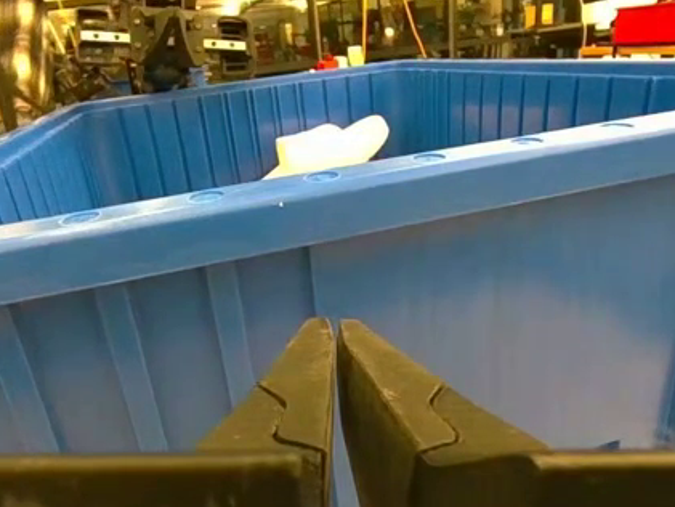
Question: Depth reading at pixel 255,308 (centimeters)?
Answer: Depth: 16.0 centimeters.

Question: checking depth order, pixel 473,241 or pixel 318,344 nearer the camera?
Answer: Pixel 318,344 sits closer.

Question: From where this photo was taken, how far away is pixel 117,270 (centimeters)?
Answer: Approximately 13.6 centimeters.

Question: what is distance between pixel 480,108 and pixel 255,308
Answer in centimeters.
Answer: Somewhere around 44.4 centimeters.

